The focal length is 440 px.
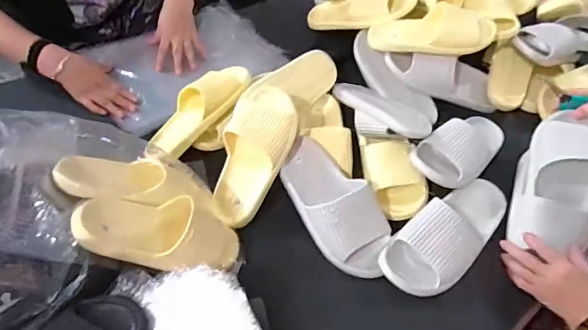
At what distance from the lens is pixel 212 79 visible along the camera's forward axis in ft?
2.549

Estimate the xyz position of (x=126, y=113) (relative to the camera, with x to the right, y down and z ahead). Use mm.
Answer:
(-329, -101, 864)

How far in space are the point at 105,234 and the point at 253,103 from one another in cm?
31.9

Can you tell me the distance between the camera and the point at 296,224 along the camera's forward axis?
71.7 cm

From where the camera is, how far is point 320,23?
102.8 centimetres

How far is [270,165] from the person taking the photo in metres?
0.732

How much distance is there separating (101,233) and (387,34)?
25.70 inches

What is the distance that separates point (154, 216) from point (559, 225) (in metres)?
0.635

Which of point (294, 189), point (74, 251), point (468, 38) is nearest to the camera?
point (74, 251)

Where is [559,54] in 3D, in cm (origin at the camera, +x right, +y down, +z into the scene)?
(55.0, -23.1, 91.3)

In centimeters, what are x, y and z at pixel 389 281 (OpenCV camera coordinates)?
(14.6, 17.9, 67.2)

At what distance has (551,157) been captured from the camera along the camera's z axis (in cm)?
74.3

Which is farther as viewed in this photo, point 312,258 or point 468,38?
point 468,38

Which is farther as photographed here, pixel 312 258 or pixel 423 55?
pixel 423 55

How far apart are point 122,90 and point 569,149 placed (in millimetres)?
831

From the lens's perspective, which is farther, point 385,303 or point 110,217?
point 385,303

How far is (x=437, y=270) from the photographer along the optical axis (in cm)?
65.4

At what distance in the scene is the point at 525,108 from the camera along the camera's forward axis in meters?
0.944

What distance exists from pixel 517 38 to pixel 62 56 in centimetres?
92.9

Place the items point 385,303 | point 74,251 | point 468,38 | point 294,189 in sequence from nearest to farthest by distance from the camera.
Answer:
1. point 74,251
2. point 385,303
3. point 294,189
4. point 468,38

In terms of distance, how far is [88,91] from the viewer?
34.90 inches

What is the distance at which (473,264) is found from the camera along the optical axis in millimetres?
703

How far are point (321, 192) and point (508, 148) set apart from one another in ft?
1.516
